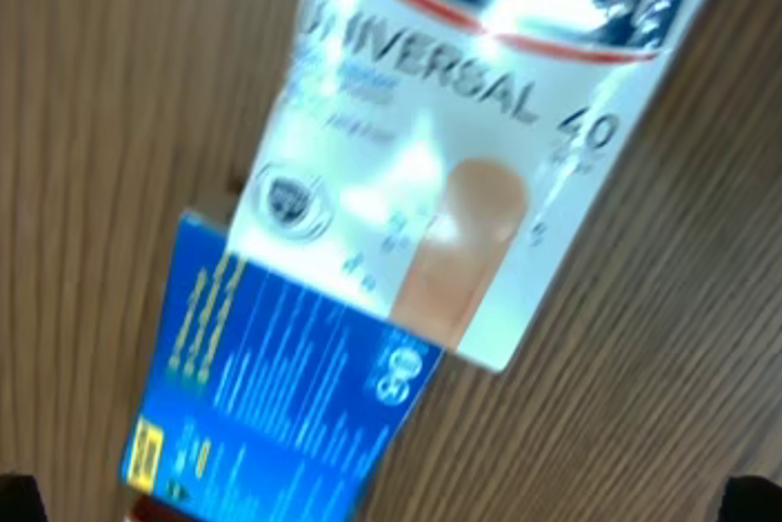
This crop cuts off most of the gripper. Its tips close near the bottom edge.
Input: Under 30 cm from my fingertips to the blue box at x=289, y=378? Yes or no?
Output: Yes
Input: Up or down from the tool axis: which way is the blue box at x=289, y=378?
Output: Down
